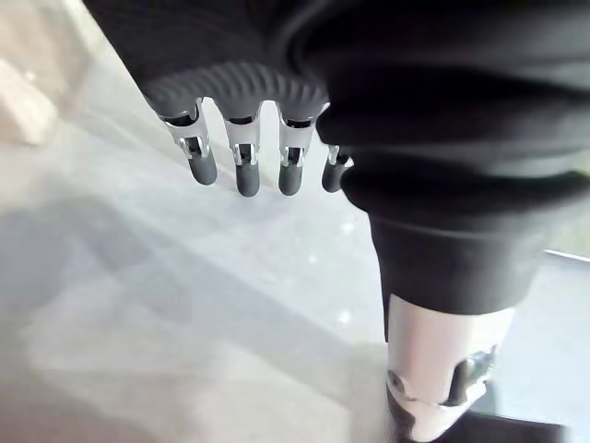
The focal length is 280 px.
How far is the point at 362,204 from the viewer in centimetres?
7.0

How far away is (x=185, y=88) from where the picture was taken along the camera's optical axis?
83 millimetres

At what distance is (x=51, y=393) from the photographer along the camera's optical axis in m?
0.102

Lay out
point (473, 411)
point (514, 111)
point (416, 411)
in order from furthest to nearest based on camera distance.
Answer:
1. point (473, 411)
2. point (416, 411)
3. point (514, 111)

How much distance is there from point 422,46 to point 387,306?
0.229 feet

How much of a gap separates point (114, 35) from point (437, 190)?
0.086 m

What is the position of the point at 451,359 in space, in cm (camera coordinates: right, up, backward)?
(4.6, -4.0, -8.7)

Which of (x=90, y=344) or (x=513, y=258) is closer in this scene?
(x=513, y=258)

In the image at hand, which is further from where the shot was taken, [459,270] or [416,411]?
[416,411]

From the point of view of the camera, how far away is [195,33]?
70mm

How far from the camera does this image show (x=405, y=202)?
0.063m

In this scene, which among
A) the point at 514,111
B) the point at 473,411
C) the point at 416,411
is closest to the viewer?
the point at 514,111

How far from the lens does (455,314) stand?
73 millimetres

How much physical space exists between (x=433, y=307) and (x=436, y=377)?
0.032 meters

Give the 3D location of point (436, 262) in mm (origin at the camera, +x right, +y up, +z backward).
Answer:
(32, -8, -68)

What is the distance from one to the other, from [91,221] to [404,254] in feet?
0.445

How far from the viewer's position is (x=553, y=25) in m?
0.042

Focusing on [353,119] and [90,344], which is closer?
[353,119]

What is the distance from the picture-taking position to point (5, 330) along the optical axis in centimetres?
10.6

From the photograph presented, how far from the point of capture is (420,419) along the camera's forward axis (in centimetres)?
10.0

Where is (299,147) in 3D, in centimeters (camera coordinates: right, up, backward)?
(-0.2, 4.1, -13.8)

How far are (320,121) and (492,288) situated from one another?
5.9cm

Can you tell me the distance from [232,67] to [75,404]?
12.8 cm
